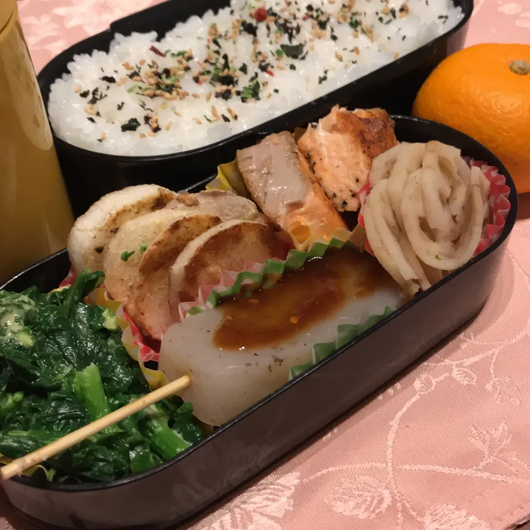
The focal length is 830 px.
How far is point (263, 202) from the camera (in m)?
0.301
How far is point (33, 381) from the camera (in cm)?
25.4
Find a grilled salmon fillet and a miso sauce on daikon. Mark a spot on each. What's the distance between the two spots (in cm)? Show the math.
Grilled salmon fillet: pixel (287, 189), depth ≈ 30.0 cm
Miso sauce on daikon: pixel (299, 300), depth ≈ 27.0 cm
Difference across the image ≈ 3.9 cm
Depth difference = 30.0 − 27.0 = 3.0 cm
Distance = √(difference across the image² + depth difference²) = √(3.9² + 3.0²) = 4.9 cm
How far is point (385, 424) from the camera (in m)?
0.270
